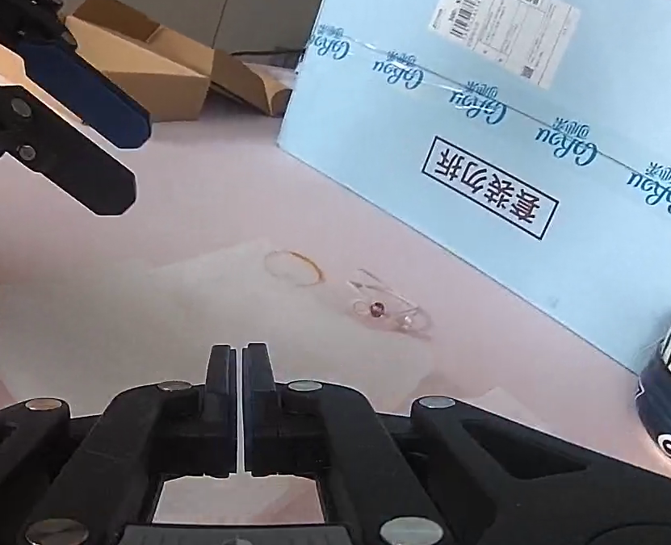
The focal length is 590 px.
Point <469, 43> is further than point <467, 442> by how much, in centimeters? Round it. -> about 41 cm
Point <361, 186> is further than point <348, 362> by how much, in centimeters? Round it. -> about 26 cm
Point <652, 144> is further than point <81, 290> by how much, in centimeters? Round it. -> about 13 cm
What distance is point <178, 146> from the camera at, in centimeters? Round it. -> about 53 cm
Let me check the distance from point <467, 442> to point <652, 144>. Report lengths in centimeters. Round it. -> about 43 cm
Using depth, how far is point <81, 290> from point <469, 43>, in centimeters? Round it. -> about 39 cm
